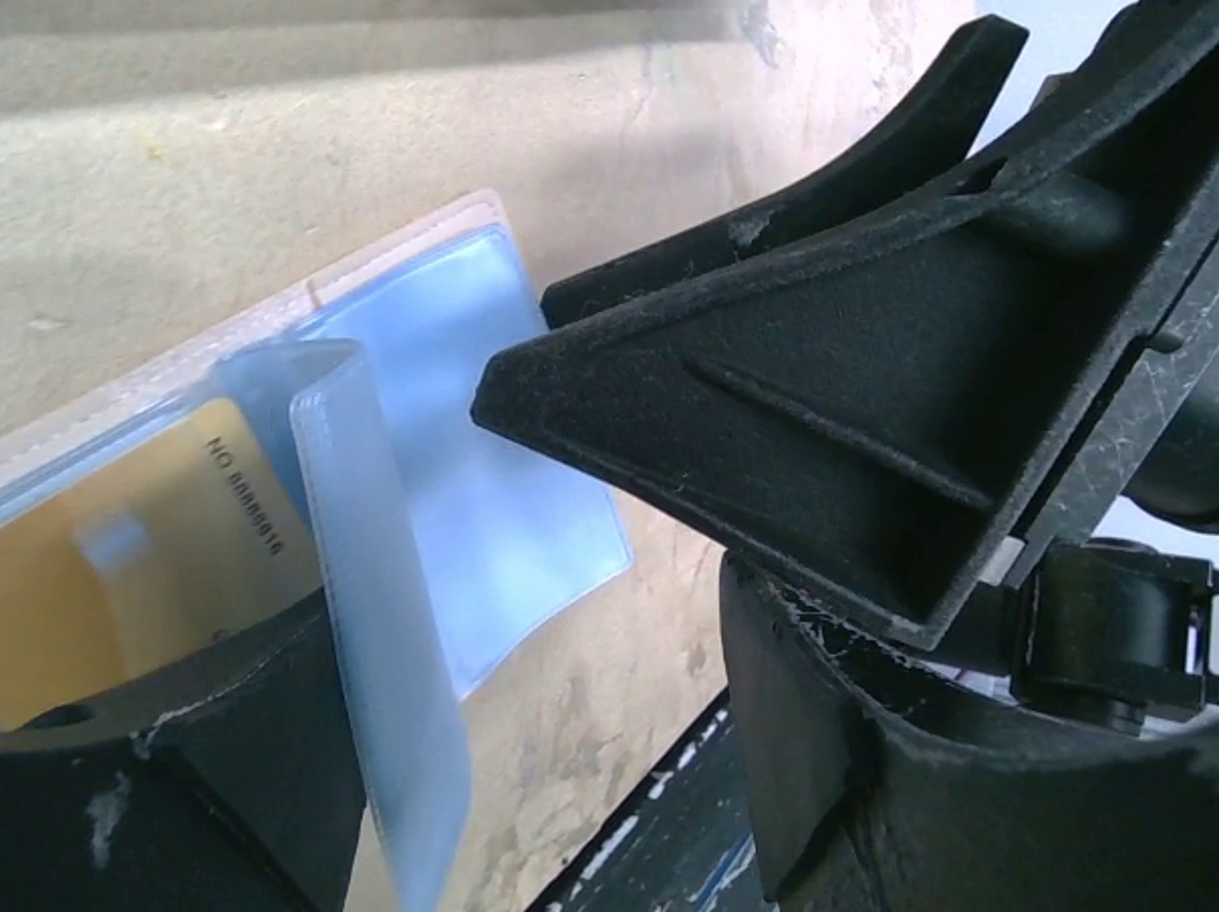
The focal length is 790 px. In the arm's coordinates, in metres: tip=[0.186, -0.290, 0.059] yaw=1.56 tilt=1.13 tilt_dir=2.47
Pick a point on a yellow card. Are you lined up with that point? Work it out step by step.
Yellow card: at (180, 544)
Going straight down, the gripper lands at: (430, 546)
Offset right in the image ≈ -0.052 m
Offset up in the image ≈ 0.007 m
Image right, in the arm's axes = (cos(yaw), sin(yaw)) = (cos(1.56), sin(1.56)) = (0.011, 1.000)
Image up, in the arm's axes = (-sin(yaw), cos(yaw)) = (-1.000, 0.011)
Move = offset right × image right + offset up × image up = -0.052 × (0.011, 1.000) + 0.007 × (-1.000, 0.011) = (-0.008, -0.052) m
New position = tip + move = (0.186, -0.290) + (-0.008, -0.052) = (0.178, -0.342) m
Length of the move = √((-0.008)² + (-0.052)²) = 0.053 m
Lined up (within 0.02 m)? 0.053 ≥ 0.02, so no
